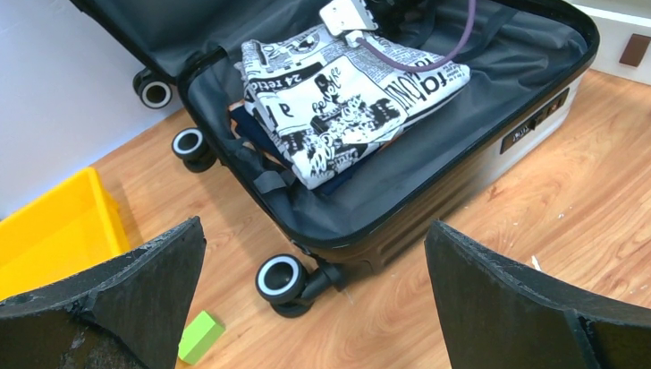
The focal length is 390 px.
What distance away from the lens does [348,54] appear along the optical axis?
0.51m

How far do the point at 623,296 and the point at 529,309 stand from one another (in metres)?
0.38

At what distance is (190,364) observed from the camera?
42.5 centimetres

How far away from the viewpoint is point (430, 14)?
0.57 metres

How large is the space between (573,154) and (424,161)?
174 mm

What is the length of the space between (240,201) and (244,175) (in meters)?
0.12

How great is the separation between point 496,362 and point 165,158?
64.0cm

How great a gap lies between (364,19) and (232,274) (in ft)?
1.21

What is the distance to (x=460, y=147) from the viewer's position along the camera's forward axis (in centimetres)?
48.0

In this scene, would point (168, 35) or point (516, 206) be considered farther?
point (168, 35)

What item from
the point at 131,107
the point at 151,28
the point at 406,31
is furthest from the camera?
the point at 131,107

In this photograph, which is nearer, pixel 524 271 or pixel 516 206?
pixel 524 271

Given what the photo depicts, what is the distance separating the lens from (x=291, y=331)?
42.1 centimetres

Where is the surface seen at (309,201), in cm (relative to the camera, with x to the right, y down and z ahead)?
(-1.9, 2.1, 45.8)

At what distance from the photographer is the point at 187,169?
616 mm

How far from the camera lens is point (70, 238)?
585mm

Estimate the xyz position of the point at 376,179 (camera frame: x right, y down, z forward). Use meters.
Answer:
(0.062, -0.006, 0.475)

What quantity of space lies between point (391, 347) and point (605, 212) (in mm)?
268

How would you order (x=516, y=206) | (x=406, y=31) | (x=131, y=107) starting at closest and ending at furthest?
(x=516, y=206)
(x=406, y=31)
(x=131, y=107)

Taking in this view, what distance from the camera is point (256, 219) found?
52.3 cm

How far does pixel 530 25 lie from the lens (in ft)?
1.50

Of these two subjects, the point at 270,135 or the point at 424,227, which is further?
the point at 270,135

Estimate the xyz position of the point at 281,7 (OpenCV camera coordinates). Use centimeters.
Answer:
(-7.0, -27.6, 59.8)
